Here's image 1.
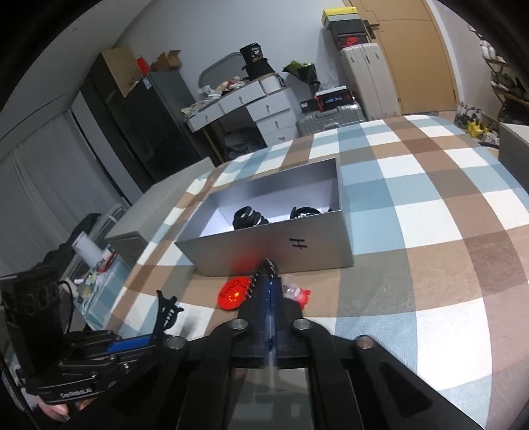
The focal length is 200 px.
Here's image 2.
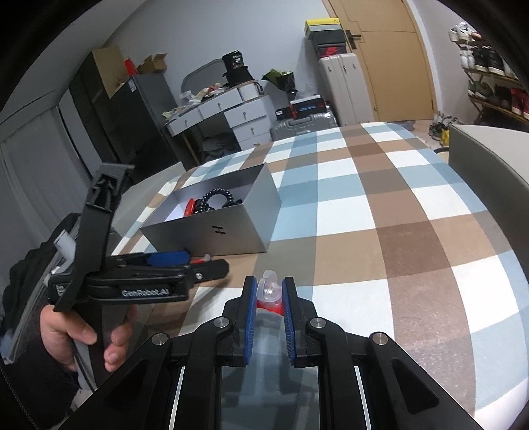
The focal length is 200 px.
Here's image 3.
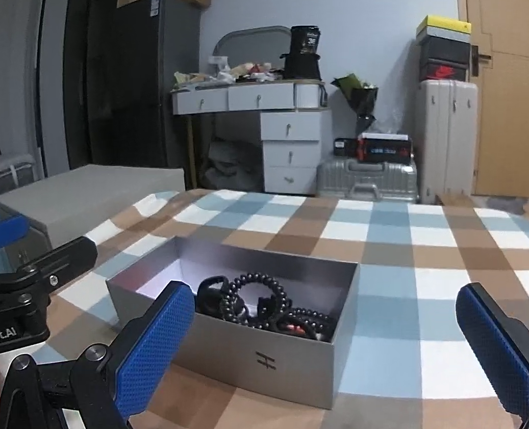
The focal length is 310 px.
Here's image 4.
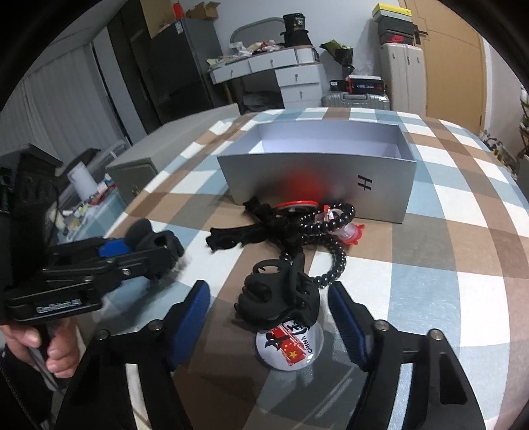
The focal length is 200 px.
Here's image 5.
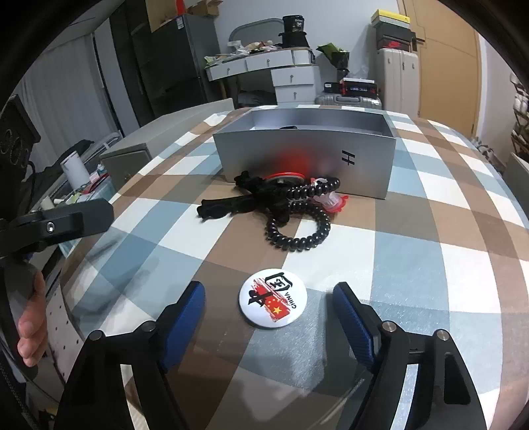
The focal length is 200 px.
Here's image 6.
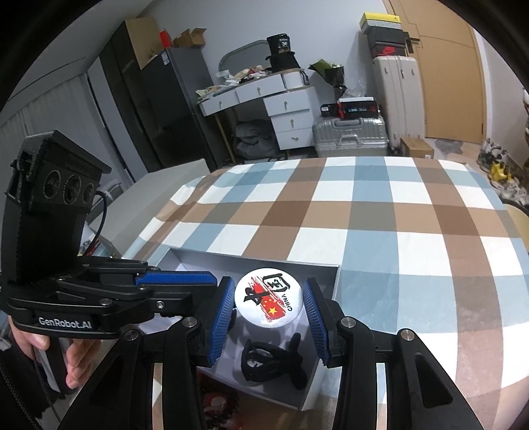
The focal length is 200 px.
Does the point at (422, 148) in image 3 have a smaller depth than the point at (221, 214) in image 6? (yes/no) no
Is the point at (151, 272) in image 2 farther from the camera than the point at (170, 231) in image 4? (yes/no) no
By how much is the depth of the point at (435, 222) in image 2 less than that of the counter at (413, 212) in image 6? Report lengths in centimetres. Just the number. 6.6
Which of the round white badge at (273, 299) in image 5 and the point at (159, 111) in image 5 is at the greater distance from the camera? point at (159, 111) in image 5
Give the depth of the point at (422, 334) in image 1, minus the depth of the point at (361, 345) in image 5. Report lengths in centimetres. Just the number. 2.9
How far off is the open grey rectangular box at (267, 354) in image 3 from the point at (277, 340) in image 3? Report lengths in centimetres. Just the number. 1.5
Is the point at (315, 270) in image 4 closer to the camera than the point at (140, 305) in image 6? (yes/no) no
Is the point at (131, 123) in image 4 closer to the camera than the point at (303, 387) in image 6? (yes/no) no
